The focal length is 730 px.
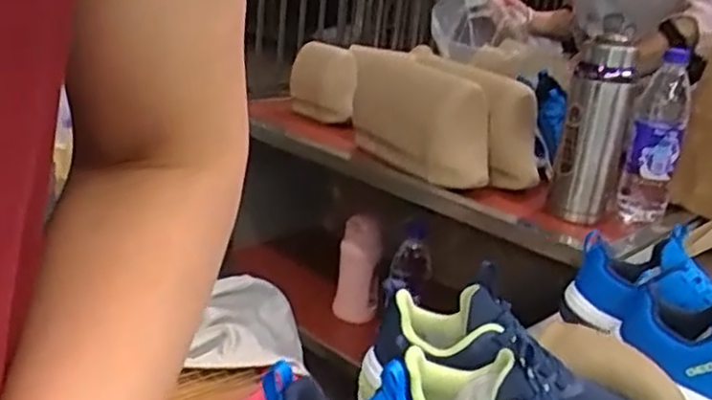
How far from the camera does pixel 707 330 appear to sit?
22.40 inches

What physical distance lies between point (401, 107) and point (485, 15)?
1.548 feet

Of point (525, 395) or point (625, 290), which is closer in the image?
point (525, 395)

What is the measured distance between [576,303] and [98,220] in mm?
507

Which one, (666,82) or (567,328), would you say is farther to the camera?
(666,82)

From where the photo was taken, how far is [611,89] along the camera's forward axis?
2.898 ft

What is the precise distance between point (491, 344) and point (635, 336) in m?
0.198

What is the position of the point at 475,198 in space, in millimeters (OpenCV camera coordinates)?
(164, -2, 1001)

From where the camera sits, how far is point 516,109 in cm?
98.6

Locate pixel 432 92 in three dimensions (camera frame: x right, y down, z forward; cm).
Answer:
(11.2, -15.9, 107.1)

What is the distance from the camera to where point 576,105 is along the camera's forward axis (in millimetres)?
904

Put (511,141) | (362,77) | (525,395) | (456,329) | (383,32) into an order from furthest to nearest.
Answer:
(383,32)
(362,77)
(511,141)
(456,329)
(525,395)

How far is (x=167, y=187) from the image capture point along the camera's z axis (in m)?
0.297

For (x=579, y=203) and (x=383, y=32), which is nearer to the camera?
(x=579, y=203)

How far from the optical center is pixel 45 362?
0.274 metres

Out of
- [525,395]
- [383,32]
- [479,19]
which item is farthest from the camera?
[383,32]

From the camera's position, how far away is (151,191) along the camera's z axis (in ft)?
0.965

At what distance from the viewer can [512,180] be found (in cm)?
103.4

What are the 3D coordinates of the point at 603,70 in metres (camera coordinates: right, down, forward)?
(0.299, -0.156, 0.877)

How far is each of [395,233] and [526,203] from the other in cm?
31.9

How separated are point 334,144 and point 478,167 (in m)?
0.292

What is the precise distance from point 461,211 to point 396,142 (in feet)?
0.460

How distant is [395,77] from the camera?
1.160 meters
